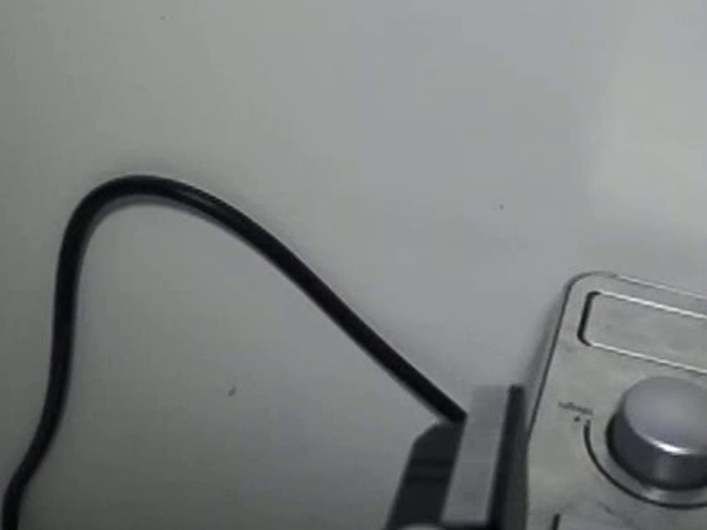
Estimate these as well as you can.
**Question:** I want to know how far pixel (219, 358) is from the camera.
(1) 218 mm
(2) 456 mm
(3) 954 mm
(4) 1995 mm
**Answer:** 2

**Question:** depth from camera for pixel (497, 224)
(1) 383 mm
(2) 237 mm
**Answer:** 1

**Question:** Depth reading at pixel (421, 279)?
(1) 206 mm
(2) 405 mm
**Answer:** 2

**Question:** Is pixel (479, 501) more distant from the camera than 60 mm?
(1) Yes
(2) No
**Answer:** 1

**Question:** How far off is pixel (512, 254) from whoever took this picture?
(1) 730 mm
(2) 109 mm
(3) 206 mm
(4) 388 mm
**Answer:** 4

